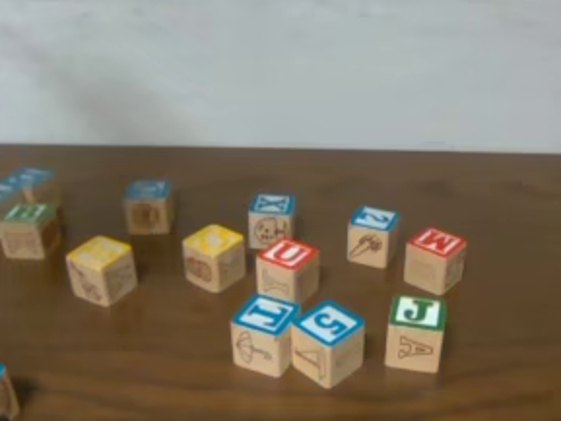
### Starting above the yellow-topped cube seen at (212, 249), does the gripper need to move right in the image to reach the green block seen at (416, 311)?
yes

### Stitching this image onto the left end of a panorama, would the green block seen at (416, 311) sit nearer the stitch line than the far edge?
yes

